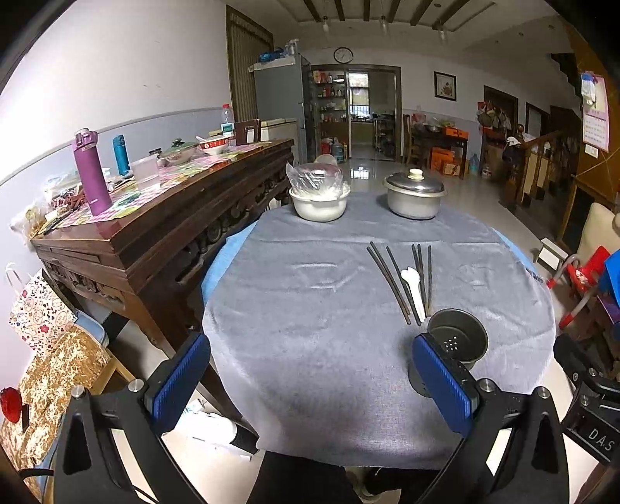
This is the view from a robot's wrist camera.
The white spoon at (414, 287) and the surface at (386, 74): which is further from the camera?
surface at (386, 74)
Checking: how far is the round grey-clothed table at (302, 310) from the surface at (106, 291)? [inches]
17.1
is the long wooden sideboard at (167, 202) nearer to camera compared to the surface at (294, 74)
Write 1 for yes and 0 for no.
1
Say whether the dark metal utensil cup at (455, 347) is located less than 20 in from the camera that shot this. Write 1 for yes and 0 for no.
1
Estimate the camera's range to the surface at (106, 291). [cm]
37.8
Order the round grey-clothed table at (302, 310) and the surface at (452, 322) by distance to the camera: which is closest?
surface at (452, 322)
